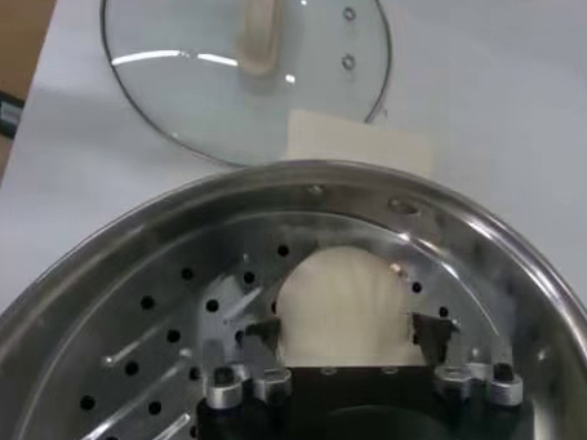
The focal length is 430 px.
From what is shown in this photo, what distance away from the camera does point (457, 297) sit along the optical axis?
0.238 meters

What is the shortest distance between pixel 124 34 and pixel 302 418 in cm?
41.1

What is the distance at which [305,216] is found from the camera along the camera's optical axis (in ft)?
0.782

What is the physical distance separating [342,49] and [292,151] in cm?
29.3

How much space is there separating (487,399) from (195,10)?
0.436 m

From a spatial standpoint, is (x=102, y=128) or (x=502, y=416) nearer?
(x=502, y=416)

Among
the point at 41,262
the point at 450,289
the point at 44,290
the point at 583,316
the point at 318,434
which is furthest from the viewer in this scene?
the point at 41,262

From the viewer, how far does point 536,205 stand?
0.449 m

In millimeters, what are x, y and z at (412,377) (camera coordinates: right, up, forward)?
(44, -58, 153)

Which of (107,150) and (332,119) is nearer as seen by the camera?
(332,119)

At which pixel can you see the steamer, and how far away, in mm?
(456, 229), 204 mm

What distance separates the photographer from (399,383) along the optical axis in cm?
15.0

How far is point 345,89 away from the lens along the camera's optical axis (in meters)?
0.442

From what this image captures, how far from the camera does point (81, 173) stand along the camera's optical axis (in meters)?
0.393

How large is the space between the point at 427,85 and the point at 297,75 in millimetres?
144

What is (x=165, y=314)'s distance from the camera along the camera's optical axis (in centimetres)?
23.2

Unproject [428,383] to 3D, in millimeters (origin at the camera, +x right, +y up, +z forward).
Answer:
(49, -60, 149)

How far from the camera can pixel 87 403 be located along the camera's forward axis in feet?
0.715
